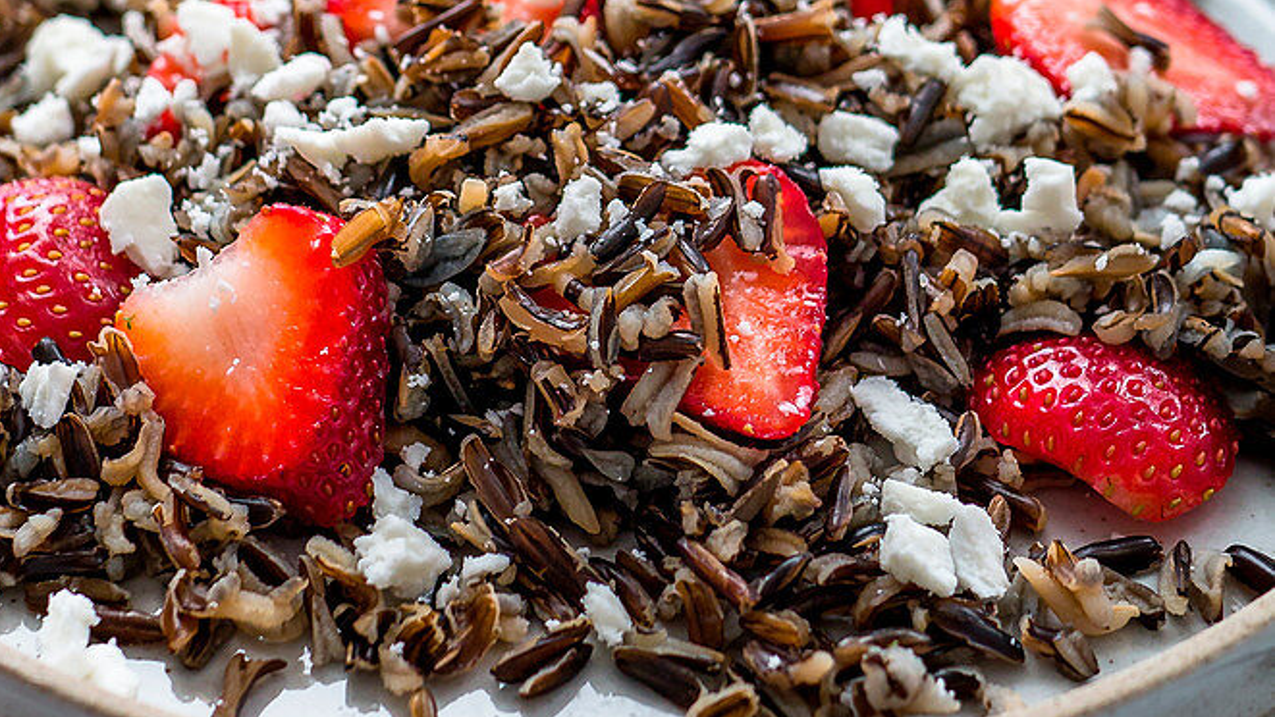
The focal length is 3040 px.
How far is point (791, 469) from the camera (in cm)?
34.7
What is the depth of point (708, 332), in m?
0.35
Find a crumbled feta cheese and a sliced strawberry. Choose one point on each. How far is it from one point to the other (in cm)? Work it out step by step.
Crumbled feta cheese: at (344, 137), depth ~ 36.6 cm
Sliced strawberry: at (272, 363), depth ~ 35.1 cm
Difference across the image ~ 2.6 cm
Depth difference = 36.6 - 35.1 = 1.5 cm
Total distance = sqrt(difference across the image**2 + depth difference**2) = sqrt(2.6**2 + 1.5**2) = 3.0 cm
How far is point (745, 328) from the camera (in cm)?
35.6
